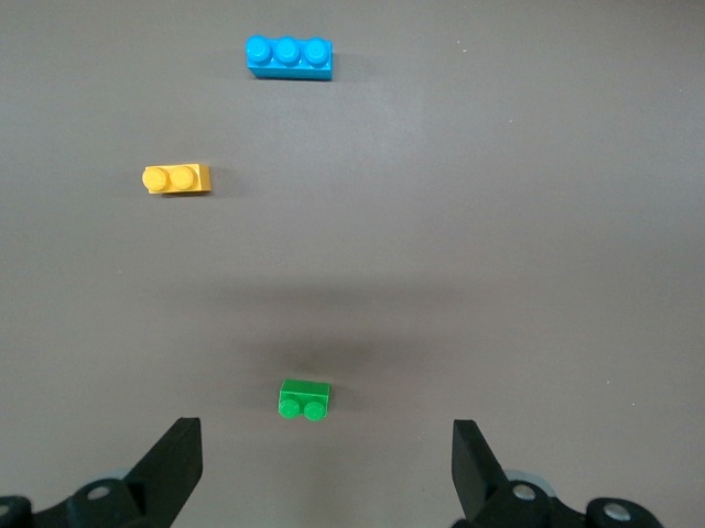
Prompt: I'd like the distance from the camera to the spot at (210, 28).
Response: 502 millimeters.

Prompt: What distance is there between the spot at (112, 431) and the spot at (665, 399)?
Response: 781 millimeters.

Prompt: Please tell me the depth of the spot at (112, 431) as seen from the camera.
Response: 591 millimeters.

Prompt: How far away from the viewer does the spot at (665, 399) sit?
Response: 602 millimeters.

